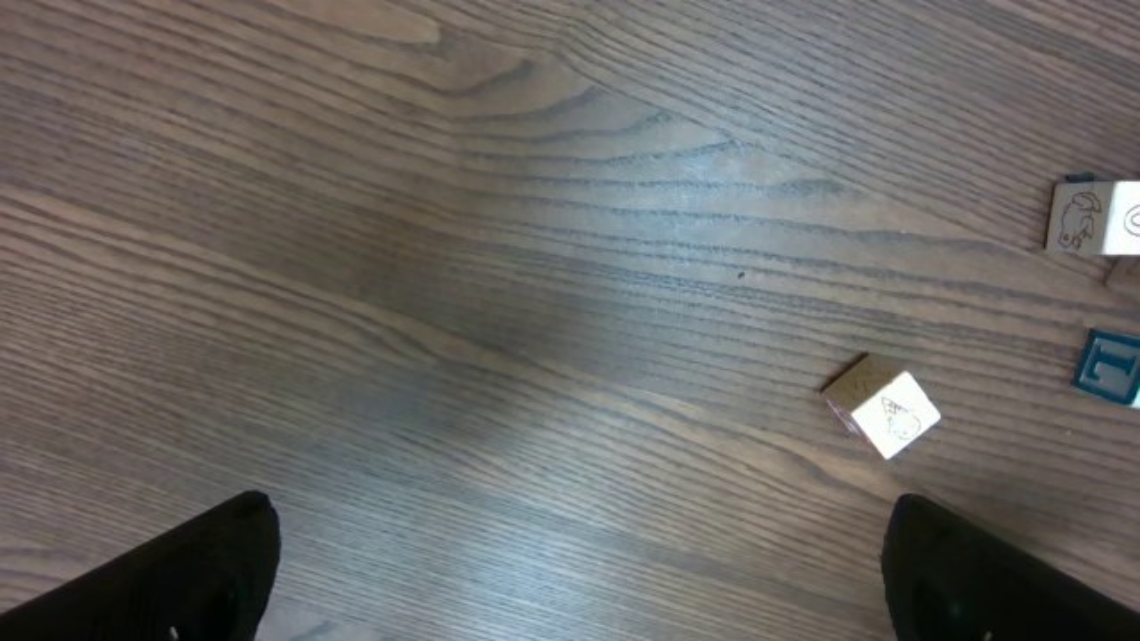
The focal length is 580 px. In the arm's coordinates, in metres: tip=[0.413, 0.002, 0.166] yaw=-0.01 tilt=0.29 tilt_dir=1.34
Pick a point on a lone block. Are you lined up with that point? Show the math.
Lone block: at (889, 410)
Spot straight below the gripper: (545, 330)
Gap right in the picture ≈ 0.148 m
Gap up in the picture ≈ -0.030 m
Picture right, in the arm's axes = (cos(yaw), sin(yaw)) = (cos(-0.01), sin(-0.01)) = (1.000, -0.010)
Picture up, in the arm's axes = (-sin(yaw), cos(yaw)) = (0.010, 1.000)
Move = gap right × picture right + gap up × picture up = 0.148 × (1.000, -0.010) + (-0.030) × (0.010, 1.000) = (0.148, -0.031) m
Target = tip + move = (0.413, 0.002) + (0.148, -0.031) = (0.561, -0.029) m
Distance to move = √(0.148² + (-0.031)²) = 0.151 m
Lined up (within 0.02 m)? 0.151 ≥ 0.02, so no
